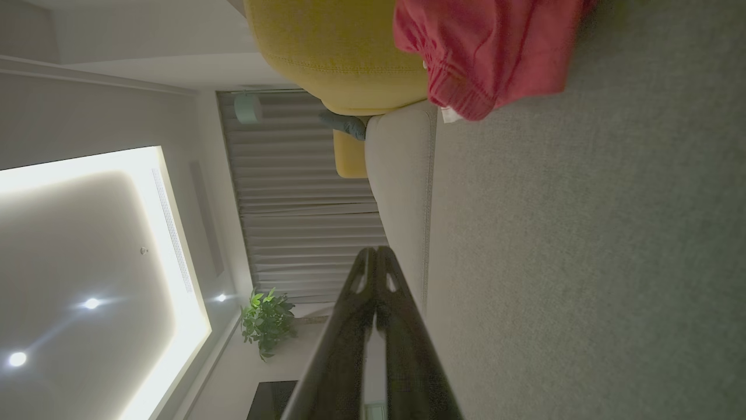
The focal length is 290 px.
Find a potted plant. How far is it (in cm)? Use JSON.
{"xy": [267, 321], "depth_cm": 352.6}
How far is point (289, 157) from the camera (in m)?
3.741
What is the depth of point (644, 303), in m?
0.113
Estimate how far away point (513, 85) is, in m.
0.139
